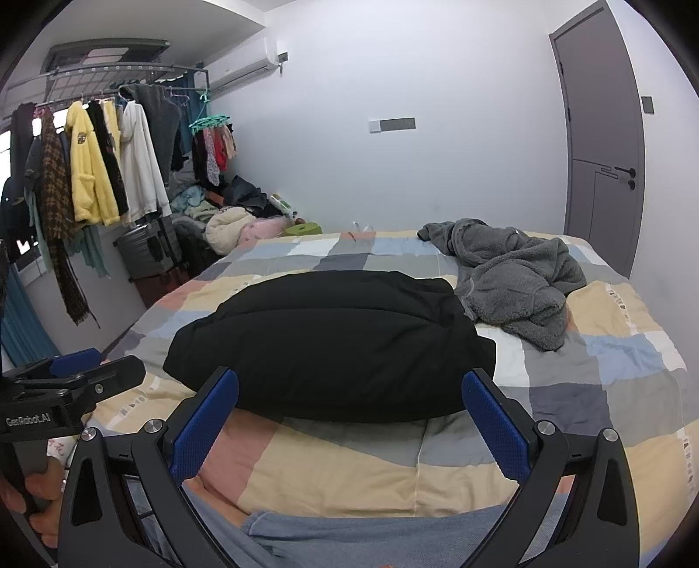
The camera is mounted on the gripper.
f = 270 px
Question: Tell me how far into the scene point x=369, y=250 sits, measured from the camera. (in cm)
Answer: Approximately 100cm.

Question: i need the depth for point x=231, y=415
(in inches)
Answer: Estimated at 17in.

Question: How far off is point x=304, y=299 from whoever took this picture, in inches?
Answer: Looks like 18in.

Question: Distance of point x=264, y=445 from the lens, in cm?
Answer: 37cm or so.

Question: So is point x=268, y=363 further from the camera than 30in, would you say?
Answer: No

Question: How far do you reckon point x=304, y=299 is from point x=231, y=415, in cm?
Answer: Close to 26cm.

